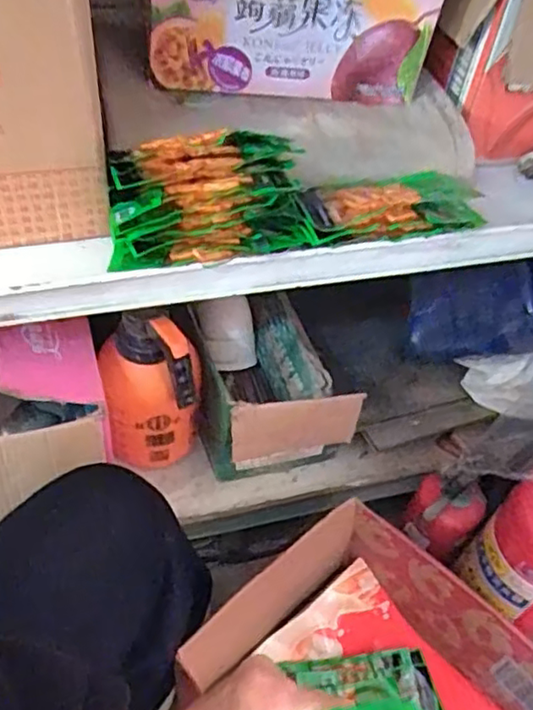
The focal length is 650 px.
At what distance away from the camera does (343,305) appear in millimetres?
1052

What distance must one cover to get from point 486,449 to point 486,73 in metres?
0.422

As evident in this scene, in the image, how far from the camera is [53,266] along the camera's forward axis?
2.120 ft

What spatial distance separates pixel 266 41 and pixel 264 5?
37mm

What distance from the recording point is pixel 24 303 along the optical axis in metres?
0.578

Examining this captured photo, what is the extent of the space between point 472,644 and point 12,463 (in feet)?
1.914

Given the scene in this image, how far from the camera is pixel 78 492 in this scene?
0.541 m

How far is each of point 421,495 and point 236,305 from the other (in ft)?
1.191

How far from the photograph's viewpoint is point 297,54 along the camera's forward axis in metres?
0.692

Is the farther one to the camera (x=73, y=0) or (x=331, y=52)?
(x=331, y=52)

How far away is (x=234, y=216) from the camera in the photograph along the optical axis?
0.608 meters

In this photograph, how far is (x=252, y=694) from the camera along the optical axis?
29.5cm

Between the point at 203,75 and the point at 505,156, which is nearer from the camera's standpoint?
the point at 203,75

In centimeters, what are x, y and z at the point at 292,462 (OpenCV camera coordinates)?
(3.6, 15.1, 90.2)

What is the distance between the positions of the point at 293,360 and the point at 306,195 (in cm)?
24.4

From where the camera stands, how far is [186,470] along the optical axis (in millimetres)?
900

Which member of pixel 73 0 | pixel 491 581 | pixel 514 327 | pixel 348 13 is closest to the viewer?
pixel 73 0

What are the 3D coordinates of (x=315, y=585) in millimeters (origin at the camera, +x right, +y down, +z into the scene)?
(65, 306, 848)

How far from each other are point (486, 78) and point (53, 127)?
0.468 m

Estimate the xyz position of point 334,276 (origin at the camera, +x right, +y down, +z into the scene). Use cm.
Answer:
(6.8, -7.9, 65.9)

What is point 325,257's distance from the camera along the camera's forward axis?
642mm

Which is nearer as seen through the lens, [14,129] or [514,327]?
[14,129]

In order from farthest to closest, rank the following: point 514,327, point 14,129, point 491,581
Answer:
point 514,327, point 491,581, point 14,129
